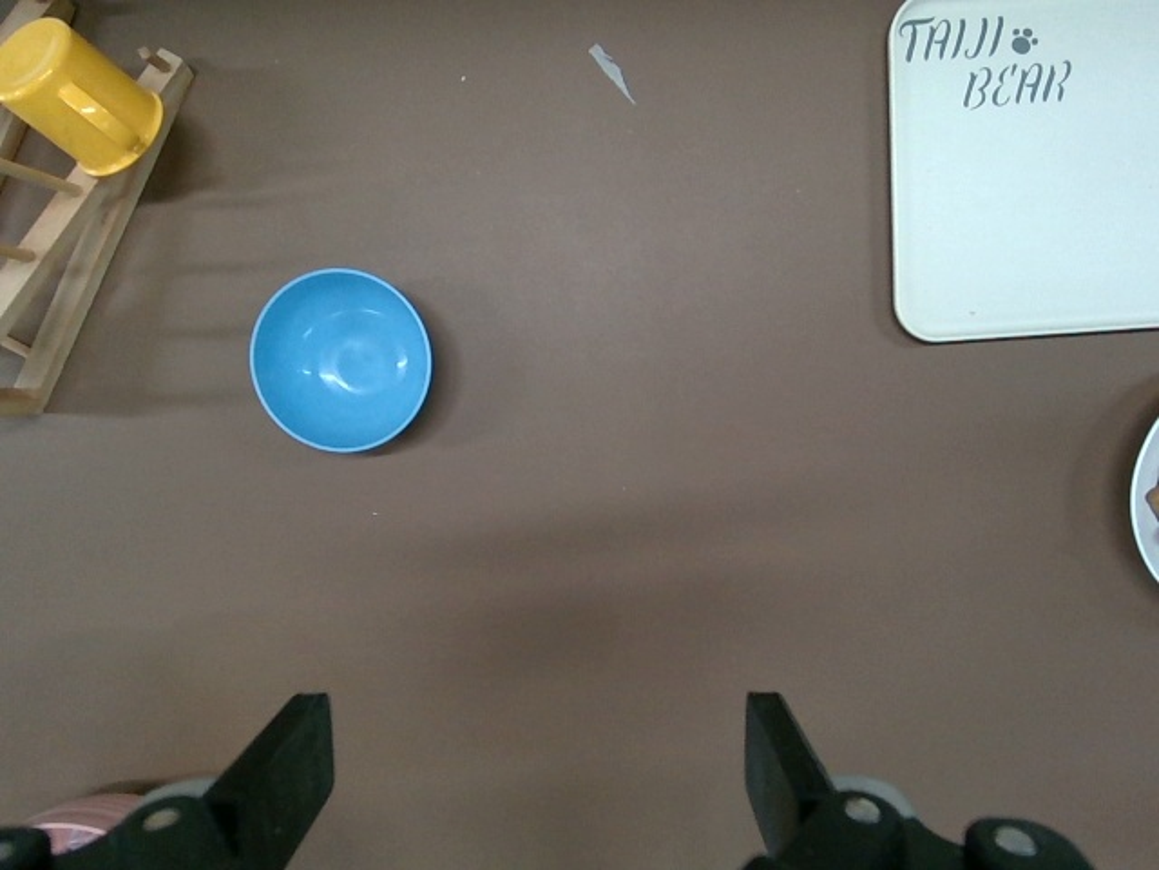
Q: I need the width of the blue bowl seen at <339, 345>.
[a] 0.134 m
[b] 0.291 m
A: a
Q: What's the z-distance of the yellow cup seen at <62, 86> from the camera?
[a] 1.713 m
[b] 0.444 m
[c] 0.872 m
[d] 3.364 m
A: b
